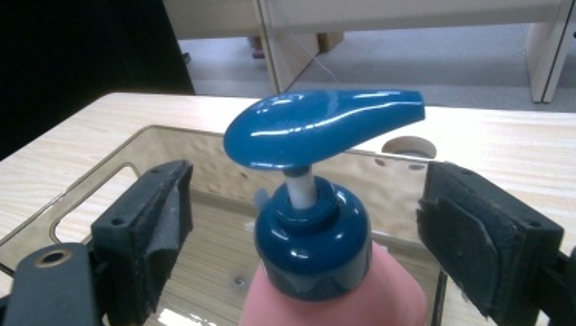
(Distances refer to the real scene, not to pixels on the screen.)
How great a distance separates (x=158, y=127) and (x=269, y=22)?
149.8 centimetres

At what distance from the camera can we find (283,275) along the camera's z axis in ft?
0.33

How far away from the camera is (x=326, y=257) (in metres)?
0.10

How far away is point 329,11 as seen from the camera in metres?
1.53

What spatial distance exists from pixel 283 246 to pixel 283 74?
1826mm

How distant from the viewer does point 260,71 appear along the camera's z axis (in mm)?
2246

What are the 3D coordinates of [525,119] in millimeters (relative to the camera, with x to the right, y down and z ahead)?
(232, -42, 335)

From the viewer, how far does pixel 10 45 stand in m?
0.96

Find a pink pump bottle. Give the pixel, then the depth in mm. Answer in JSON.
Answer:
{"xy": [334, 300], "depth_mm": 105}

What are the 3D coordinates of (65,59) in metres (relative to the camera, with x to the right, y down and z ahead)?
(-0.785, -0.365, 1.139)

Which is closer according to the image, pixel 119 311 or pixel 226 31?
pixel 119 311

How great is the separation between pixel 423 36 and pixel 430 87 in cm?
66.2

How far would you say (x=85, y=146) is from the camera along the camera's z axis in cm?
46.5

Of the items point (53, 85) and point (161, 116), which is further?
point (53, 85)

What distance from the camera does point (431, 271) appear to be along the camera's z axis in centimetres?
22.9

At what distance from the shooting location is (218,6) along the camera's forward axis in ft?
5.62

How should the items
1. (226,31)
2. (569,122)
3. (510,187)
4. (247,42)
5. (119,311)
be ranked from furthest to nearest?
(247,42)
(226,31)
(569,122)
(510,187)
(119,311)
